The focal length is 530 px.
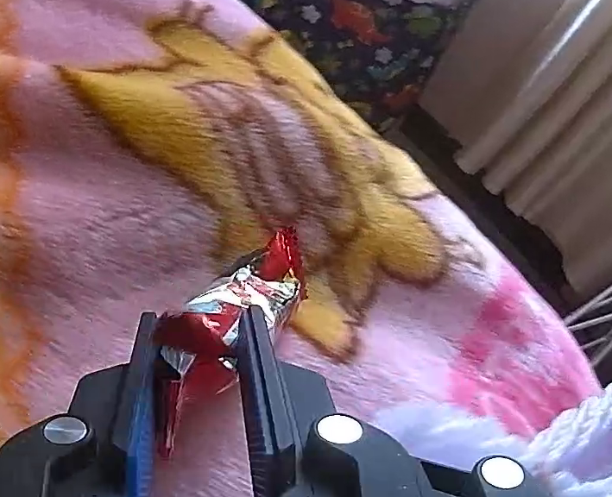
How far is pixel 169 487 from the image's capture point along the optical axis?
126 millimetres

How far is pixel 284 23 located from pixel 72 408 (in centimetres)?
106.1

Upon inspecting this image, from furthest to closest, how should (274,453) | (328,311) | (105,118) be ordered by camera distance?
(328,311), (105,118), (274,453)

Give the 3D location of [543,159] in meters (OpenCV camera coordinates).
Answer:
(0.605, -0.207, 1.232)

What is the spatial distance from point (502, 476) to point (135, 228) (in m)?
0.13

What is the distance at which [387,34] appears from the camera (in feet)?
3.17

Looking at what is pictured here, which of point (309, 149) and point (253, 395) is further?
point (309, 149)

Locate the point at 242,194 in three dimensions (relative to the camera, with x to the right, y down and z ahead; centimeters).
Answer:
(-2.4, -2.0, 19.5)

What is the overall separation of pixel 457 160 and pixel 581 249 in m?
0.44

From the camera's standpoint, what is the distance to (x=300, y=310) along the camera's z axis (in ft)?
0.64

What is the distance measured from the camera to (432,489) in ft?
0.26

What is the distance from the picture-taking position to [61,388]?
0.402 ft

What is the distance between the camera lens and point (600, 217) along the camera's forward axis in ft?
4.13

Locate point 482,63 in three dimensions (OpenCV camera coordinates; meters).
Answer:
(0.471, -0.457, 1.263)

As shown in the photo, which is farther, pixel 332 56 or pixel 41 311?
pixel 332 56

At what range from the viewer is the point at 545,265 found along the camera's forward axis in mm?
1409

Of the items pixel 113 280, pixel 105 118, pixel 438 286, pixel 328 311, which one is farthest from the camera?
pixel 438 286

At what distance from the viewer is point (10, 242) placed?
5.17 inches

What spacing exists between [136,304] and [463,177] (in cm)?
136.7

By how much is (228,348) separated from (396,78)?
103.5 centimetres

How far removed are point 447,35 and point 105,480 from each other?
1139mm

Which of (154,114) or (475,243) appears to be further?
(475,243)

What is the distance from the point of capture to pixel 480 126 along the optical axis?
131.4 centimetres
